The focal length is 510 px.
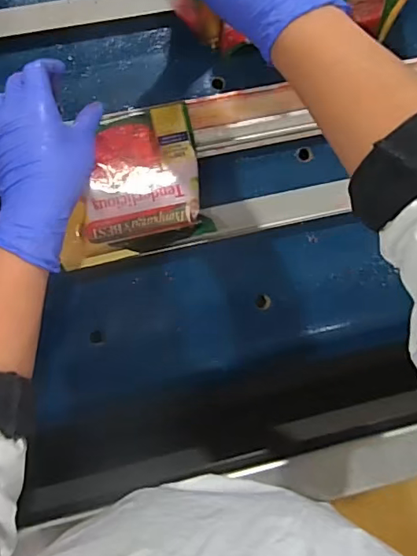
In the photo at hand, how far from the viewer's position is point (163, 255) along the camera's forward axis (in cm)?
48.6

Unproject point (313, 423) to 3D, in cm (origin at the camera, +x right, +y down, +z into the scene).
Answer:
(12.8, 18.0, 75.3)

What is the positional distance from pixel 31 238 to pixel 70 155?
7.0 cm

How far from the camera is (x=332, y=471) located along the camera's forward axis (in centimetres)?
50.5

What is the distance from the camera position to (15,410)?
1.011ft

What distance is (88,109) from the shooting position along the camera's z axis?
0.387m

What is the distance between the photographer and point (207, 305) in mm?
517

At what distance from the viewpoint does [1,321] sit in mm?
317

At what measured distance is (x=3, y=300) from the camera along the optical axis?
12.62 inches

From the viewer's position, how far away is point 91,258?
45.9 cm

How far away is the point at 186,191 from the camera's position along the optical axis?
46.7 cm

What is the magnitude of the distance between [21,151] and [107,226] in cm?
12.3

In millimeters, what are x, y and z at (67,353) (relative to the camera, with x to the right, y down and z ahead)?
(-137, 64, 481)

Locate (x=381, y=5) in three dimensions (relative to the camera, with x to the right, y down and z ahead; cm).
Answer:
(15.7, -25.9, 46.7)
